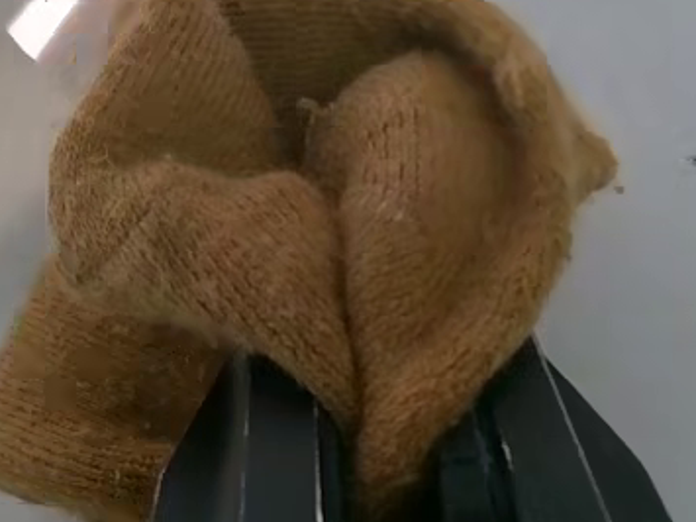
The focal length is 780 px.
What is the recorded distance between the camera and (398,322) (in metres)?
0.066

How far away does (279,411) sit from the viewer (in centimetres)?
6.5

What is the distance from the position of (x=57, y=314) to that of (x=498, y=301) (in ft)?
0.173

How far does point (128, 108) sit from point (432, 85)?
0.033m

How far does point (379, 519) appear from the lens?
0.065 m

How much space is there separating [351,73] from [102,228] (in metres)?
0.035

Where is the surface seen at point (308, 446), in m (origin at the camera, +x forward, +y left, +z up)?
(0.061, 0.003, -0.014)

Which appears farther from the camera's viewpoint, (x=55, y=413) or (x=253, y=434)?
(x=55, y=413)

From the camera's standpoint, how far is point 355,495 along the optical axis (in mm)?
64

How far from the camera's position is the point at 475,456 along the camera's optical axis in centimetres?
6.2

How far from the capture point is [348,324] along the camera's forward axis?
0.069 m

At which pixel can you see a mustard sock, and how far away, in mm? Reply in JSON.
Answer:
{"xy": [297, 281], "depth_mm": 67}

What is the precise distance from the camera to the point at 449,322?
67mm

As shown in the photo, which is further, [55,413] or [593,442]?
[55,413]

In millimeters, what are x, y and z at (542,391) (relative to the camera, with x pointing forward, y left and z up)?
(67, -16, -11)

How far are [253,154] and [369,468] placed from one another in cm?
4.5

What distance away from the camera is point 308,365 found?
6.6 centimetres
